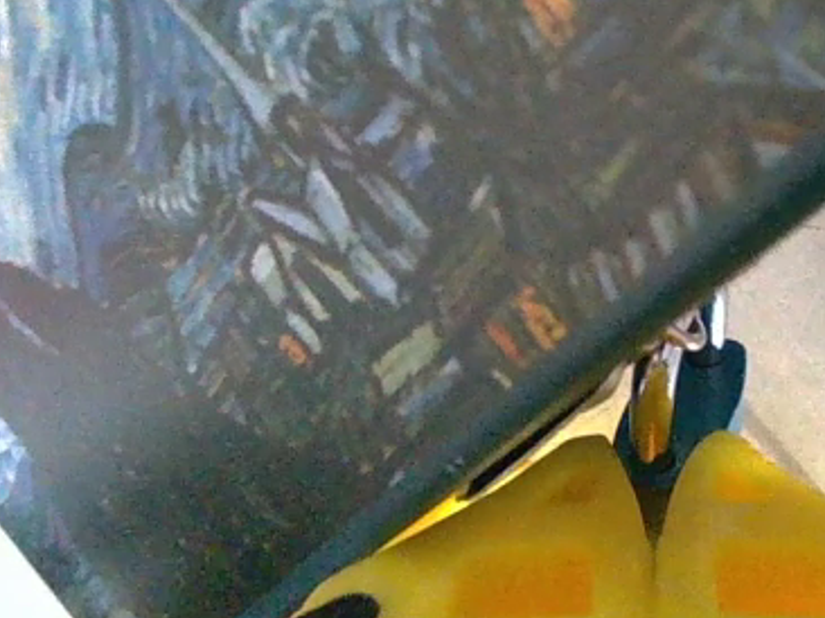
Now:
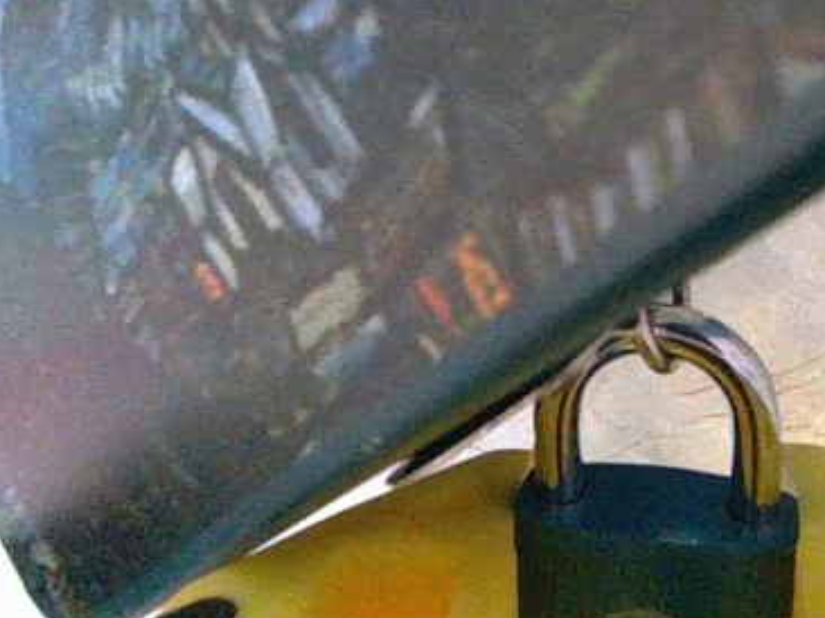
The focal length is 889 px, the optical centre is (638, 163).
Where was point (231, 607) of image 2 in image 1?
on the gripper
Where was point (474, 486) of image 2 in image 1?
on the gripper
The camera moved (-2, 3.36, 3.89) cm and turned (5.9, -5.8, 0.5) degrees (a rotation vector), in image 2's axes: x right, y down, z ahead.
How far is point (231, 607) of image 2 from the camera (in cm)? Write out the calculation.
Match in image 1: it moves with the camera, so can't triangulate
Depth ≈ 6.2 cm
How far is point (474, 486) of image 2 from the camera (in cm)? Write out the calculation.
Match in image 1: it moves with the camera, so can't triangulate
Depth ≈ 8.2 cm
